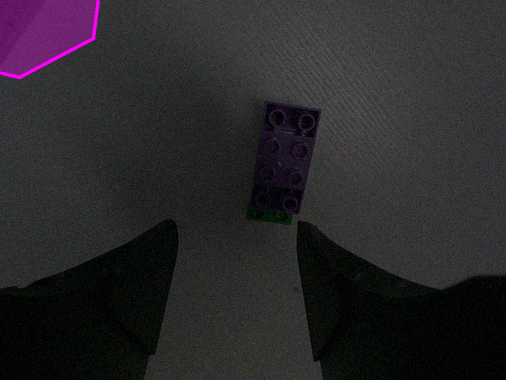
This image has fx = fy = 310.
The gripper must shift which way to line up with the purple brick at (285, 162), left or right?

right

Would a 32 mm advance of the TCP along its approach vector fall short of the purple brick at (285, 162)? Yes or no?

yes

